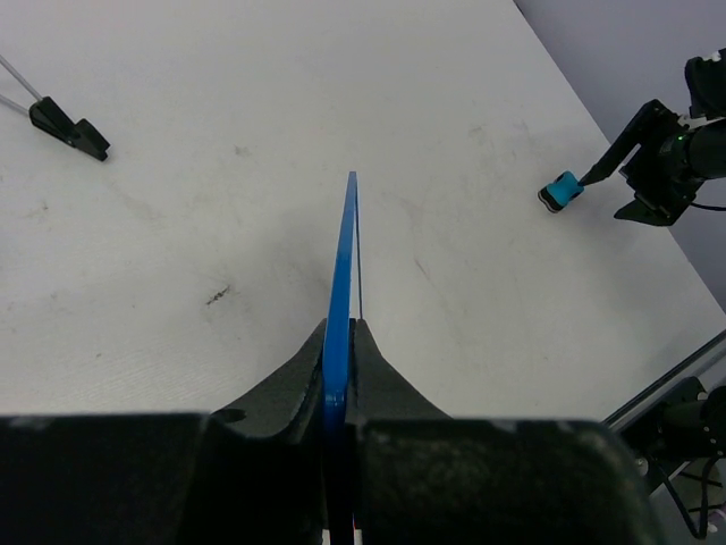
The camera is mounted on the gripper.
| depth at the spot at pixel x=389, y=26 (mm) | 659 |
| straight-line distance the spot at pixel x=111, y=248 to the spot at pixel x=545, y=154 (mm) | 594 |
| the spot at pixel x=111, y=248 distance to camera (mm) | 398 |
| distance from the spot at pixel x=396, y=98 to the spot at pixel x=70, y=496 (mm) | 632 |
